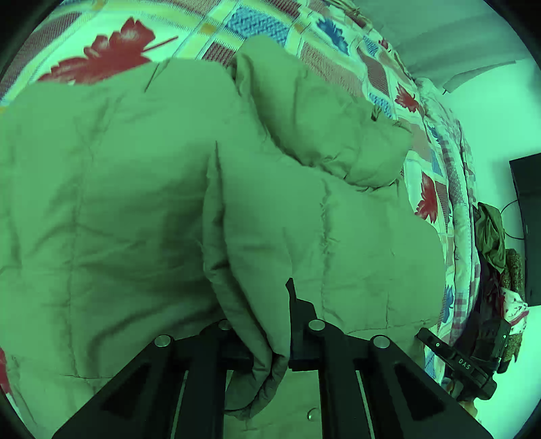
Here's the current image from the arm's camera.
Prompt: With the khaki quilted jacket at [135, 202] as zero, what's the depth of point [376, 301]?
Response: ~8.4 centimeters

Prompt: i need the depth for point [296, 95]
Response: ~13.9 centimeters

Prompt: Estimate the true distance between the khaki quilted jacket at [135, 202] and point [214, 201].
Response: ~4.2 centimeters

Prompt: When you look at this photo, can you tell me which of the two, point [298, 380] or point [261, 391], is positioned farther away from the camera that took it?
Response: point [298, 380]

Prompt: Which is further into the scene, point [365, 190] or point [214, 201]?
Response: point [365, 190]

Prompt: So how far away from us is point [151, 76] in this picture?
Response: ~9.6 centimeters

